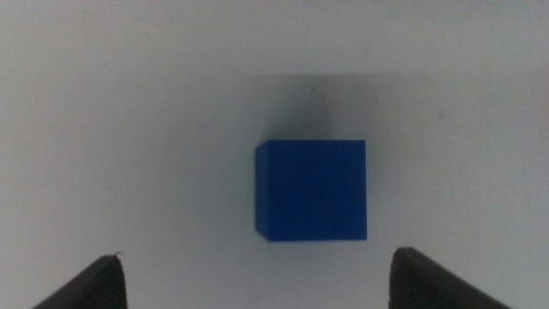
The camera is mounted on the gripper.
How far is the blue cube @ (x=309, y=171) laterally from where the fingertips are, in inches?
My estimate is 1.2 inches right.

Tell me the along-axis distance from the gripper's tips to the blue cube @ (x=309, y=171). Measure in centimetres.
It's 10.1 centimetres.

